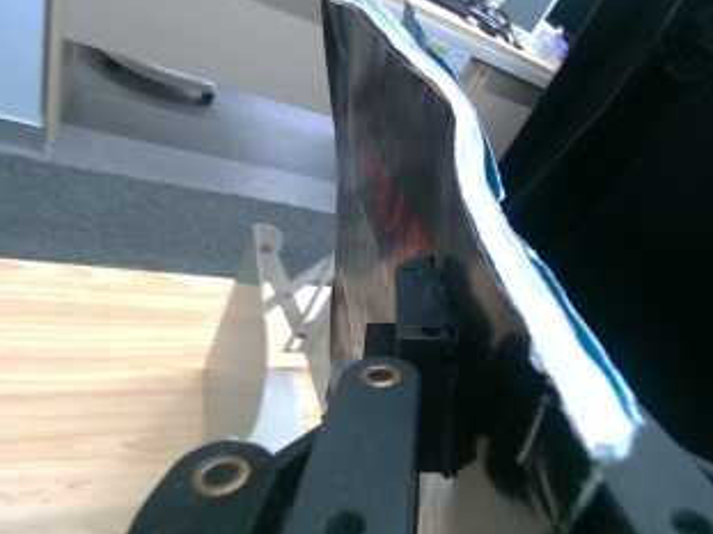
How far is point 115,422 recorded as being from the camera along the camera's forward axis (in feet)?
1.283

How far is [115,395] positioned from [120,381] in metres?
0.013

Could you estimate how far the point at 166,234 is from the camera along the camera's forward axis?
1.458m

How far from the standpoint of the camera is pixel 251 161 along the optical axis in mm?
1901

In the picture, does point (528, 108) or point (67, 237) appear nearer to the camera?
point (67, 237)

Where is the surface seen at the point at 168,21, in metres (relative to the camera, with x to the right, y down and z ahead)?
(-0.491, -0.646, 1.344)

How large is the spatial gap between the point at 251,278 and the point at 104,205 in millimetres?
1250

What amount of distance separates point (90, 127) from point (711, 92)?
1873 millimetres

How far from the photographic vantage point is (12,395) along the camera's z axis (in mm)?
377

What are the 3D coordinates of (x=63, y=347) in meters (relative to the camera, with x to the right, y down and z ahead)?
(-0.235, 0.065, 0.417)

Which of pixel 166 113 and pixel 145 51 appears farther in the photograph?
pixel 166 113

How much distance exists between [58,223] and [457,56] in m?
1.258

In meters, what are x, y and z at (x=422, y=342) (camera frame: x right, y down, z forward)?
(0.011, 0.012, 0.081)

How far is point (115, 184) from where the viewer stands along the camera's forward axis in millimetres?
1516

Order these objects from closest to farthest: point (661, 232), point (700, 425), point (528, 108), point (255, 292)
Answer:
point (255, 292), point (700, 425), point (661, 232), point (528, 108)

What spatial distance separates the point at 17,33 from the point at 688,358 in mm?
1939

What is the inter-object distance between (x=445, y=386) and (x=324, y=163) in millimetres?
2082

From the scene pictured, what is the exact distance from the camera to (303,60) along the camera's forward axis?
1.500 metres

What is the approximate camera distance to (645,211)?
4.813 feet

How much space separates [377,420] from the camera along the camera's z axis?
6.3 cm

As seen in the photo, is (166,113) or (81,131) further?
(166,113)

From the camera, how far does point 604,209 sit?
1590 millimetres

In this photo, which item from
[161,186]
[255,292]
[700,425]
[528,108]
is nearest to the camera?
[255,292]
